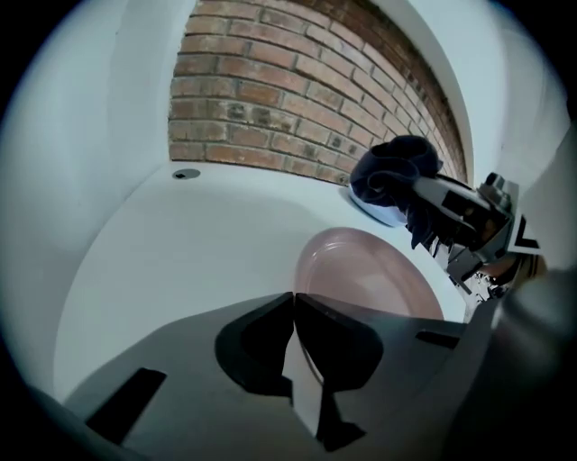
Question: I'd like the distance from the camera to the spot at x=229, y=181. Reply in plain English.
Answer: The spot at x=229, y=181 lies at roughly 288 mm from the camera.

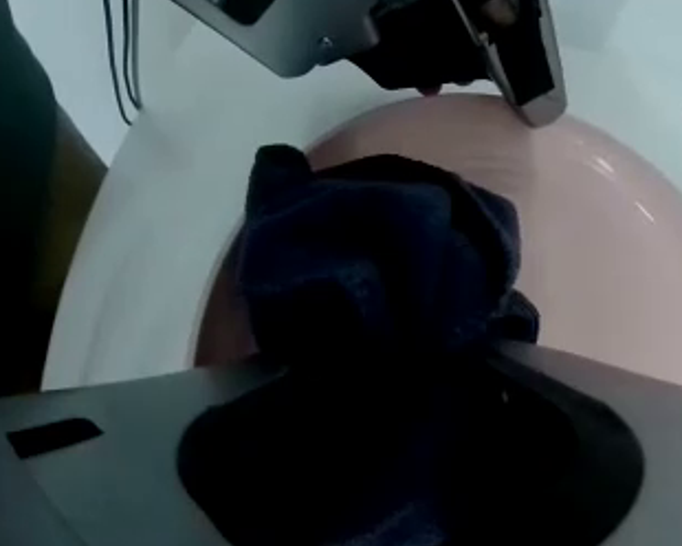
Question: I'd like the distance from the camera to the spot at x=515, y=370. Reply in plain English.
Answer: The spot at x=515, y=370 lies at roughly 82 mm from the camera.

